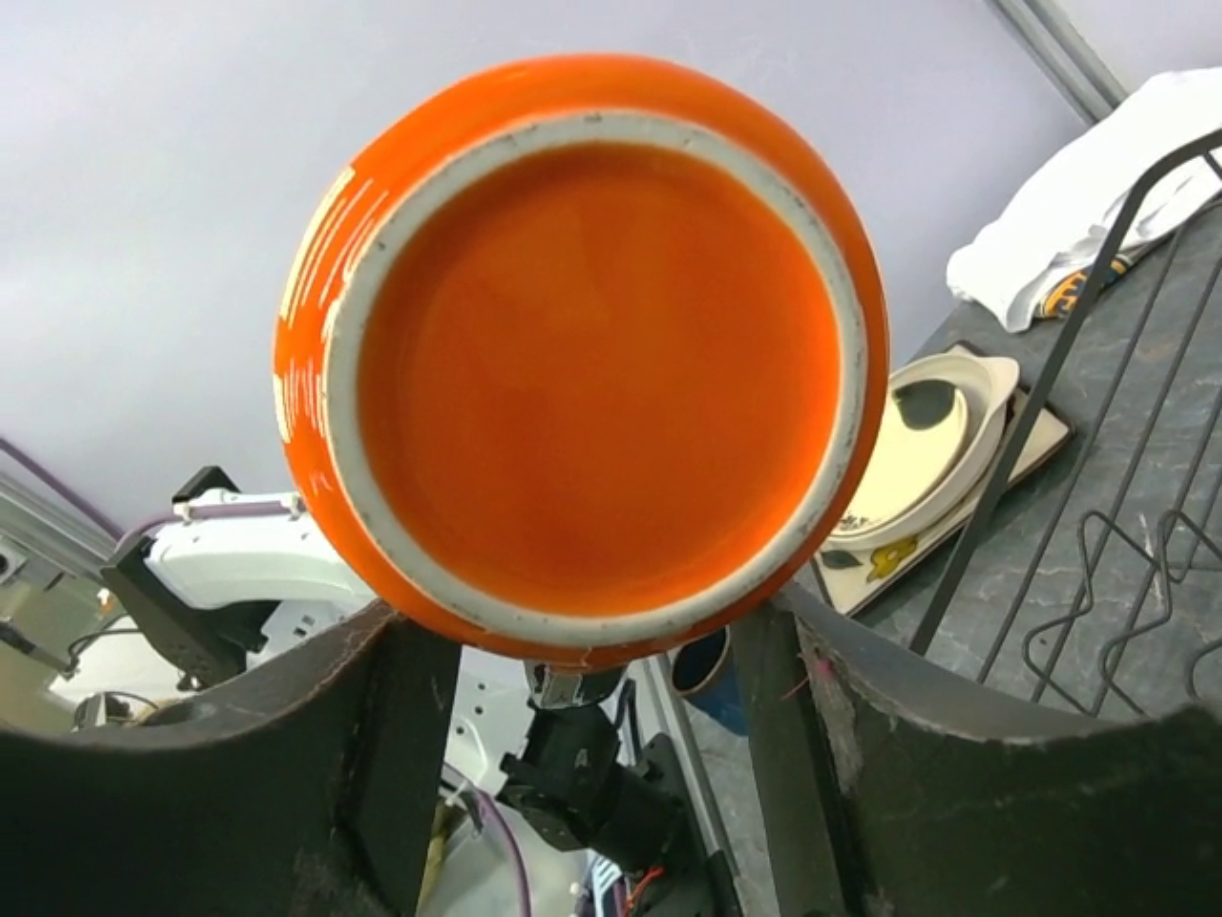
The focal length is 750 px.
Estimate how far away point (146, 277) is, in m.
0.701
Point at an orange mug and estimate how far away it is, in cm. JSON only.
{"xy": [583, 323], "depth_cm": 9.4}
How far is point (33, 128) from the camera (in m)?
0.656
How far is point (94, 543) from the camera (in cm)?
76.3
